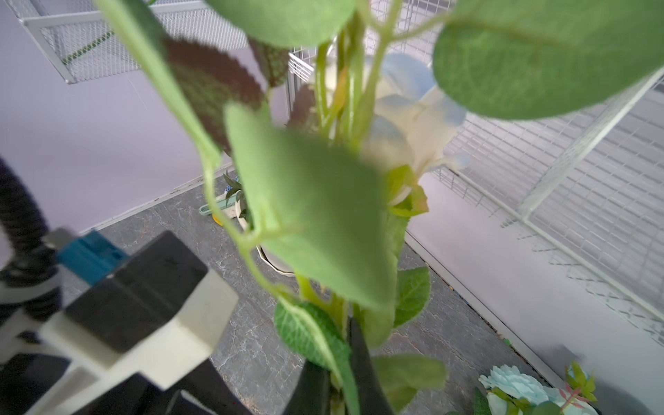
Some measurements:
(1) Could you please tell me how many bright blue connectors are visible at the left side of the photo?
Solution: There is one bright blue connector.
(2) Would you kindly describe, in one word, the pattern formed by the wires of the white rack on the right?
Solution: Grid
(3) How far from the leaf at (312, 344) is the spot at pixel (171, 261)? Answer in a sentence.
Solution: distance from the spot at pixel (171, 261) to the leaf at (312, 344) is roughly 6.4 cm
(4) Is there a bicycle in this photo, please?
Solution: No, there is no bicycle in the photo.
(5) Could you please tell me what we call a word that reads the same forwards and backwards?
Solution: A palindrome
(6) From this vantage point, how far off is the spot at pixel (171, 261)? Answer in a sentence.
Solution: The camera sees the spot at pixel (171, 261) at a depth of 9.2 cm.
(7) What's the depth to the leaf at (312, 344)? Answer in a sentence.
Solution: Measured from the camera, the leaf at (312, 344) is 7.2 cm away.
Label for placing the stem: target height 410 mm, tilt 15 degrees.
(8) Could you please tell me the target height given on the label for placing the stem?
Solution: The target height is 410 mm.
